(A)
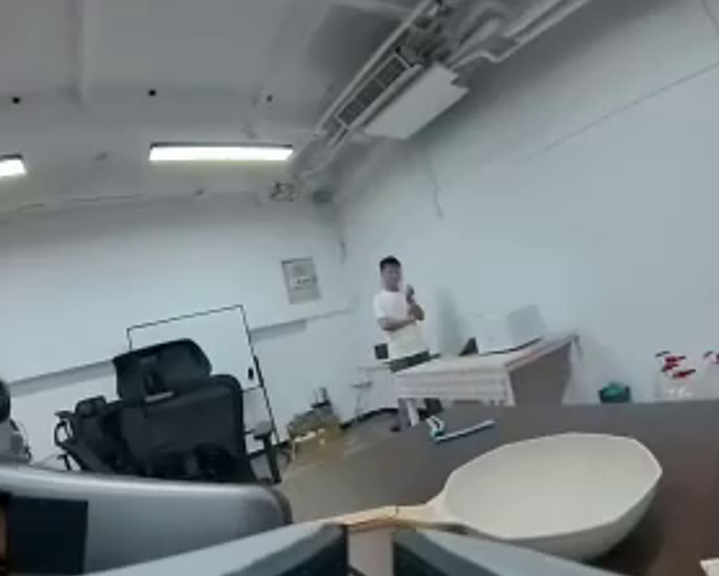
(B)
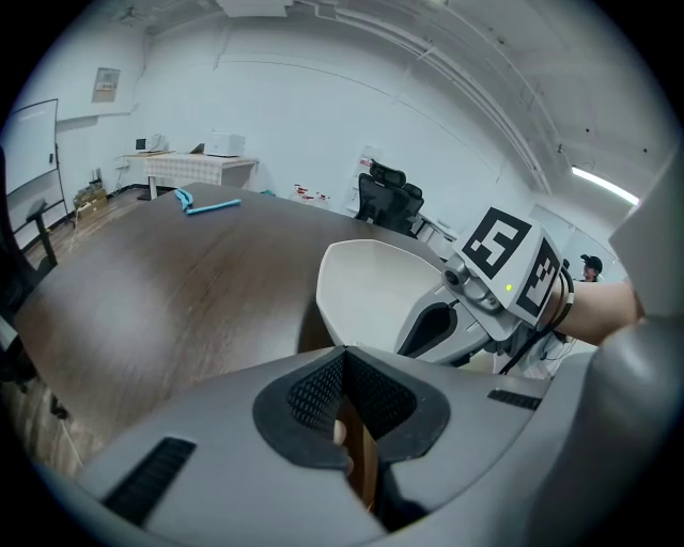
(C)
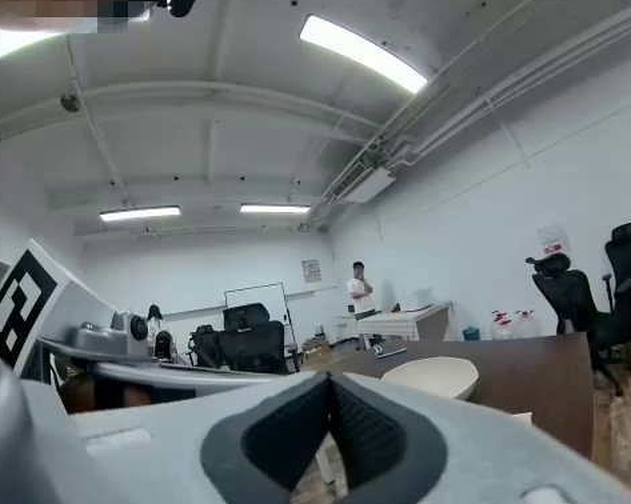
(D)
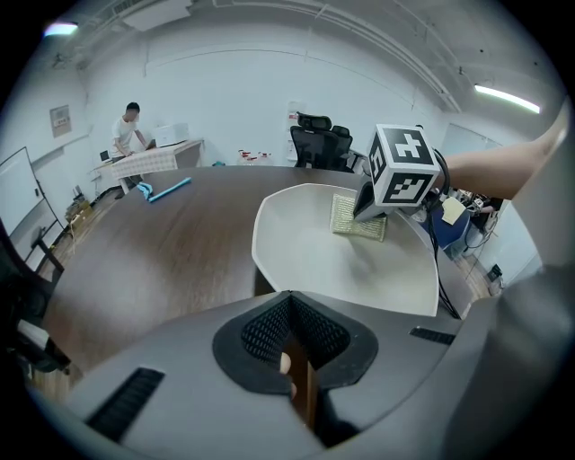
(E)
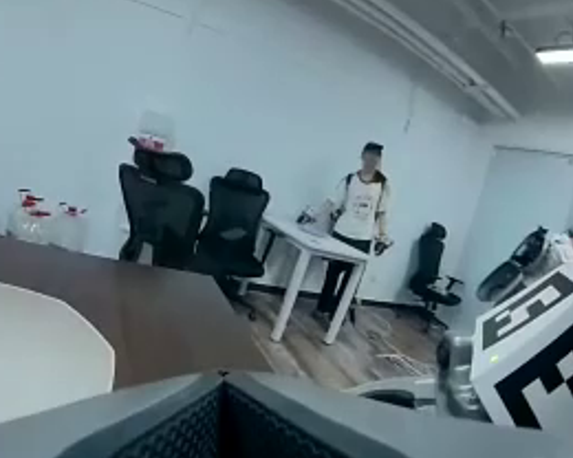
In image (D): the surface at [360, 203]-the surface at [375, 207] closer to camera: surface at [375, 207]
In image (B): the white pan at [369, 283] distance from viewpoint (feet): 1.1
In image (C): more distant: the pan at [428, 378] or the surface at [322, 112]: surface at [322, 112]
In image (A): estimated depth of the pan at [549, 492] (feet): 1.9
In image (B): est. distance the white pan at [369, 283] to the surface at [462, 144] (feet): 11.7
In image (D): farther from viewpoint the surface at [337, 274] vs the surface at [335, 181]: surface at [335, 181]
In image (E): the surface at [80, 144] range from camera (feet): 7.5
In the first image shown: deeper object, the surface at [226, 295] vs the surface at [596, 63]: surface at [226, 295]
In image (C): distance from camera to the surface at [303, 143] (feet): 10.8
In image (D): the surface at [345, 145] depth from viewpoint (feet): 7.4
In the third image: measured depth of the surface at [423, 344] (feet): 3.5
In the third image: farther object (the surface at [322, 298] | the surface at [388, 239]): surface at [322, 298]
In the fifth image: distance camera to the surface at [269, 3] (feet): 9.5
